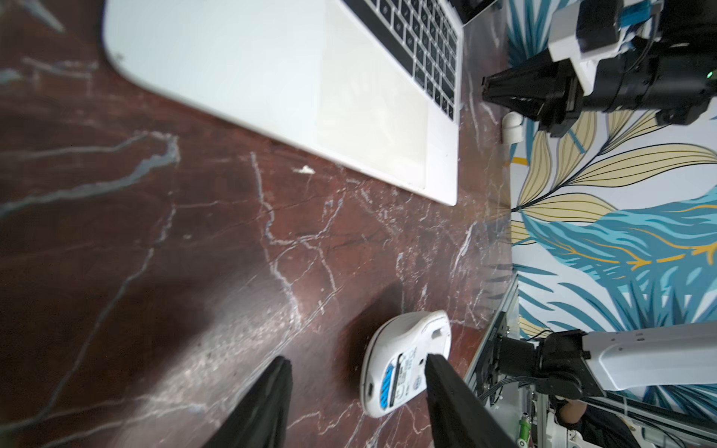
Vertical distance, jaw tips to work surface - 0.059 m
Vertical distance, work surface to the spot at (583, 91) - 0.128 m
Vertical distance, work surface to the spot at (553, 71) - 0.101 m
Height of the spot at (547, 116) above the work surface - 0.094 m
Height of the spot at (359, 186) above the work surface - 0.000 m
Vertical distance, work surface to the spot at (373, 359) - 0.021 m
